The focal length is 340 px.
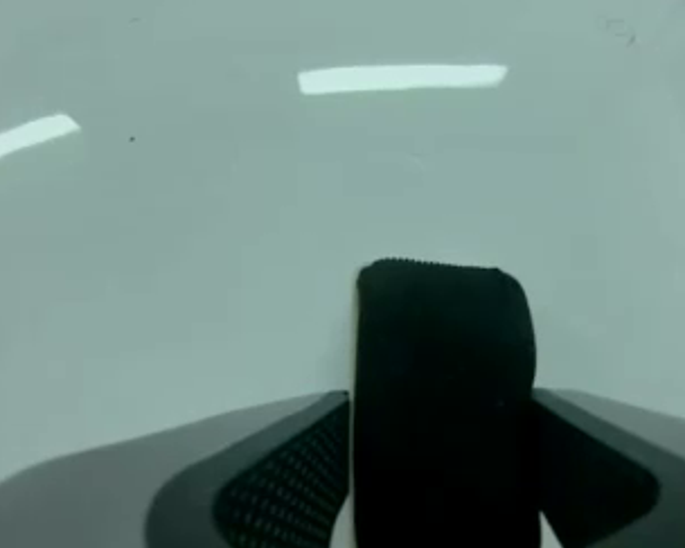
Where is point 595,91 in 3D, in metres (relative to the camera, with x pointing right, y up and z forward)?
(0.144, 0.108, 0.144)

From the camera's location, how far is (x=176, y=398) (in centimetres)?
10.4

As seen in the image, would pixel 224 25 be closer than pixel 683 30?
Yes

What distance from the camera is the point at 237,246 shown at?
0.378 ft

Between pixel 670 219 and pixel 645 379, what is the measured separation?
0.09 m

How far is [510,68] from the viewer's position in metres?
0.14

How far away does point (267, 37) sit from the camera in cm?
13.8

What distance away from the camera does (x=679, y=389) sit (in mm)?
105

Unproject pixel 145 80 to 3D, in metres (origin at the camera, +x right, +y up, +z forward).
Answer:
(-0.088, 0.077, 0.129)

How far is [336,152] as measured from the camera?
0.411 ft

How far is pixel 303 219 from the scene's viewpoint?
0.389 feet

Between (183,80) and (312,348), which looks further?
(183,80)

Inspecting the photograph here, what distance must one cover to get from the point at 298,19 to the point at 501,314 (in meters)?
0.16

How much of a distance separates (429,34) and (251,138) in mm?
105

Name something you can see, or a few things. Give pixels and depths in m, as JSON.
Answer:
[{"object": "eraser", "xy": [445, 447], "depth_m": 0.084}]

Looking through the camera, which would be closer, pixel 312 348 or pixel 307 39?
pixel 312 348

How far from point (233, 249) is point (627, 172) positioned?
189 mm

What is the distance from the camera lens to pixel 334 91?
0.13 metres
